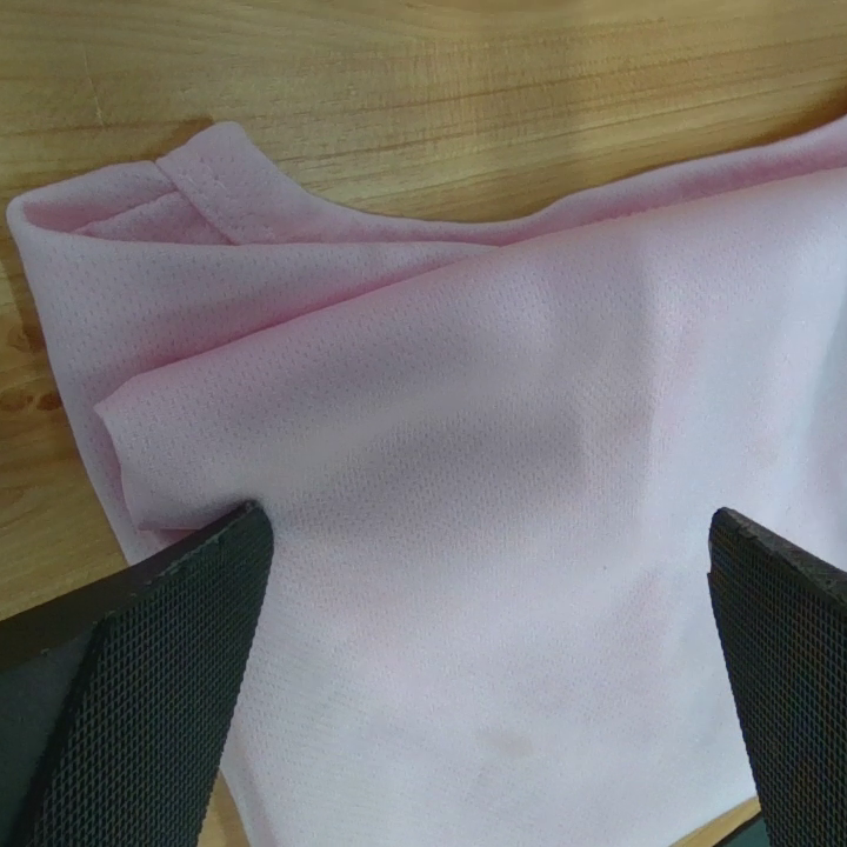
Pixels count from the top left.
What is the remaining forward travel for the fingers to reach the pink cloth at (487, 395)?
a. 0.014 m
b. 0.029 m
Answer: b
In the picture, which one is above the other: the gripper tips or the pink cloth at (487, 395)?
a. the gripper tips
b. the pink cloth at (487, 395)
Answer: b
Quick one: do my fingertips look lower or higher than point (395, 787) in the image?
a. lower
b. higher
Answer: b
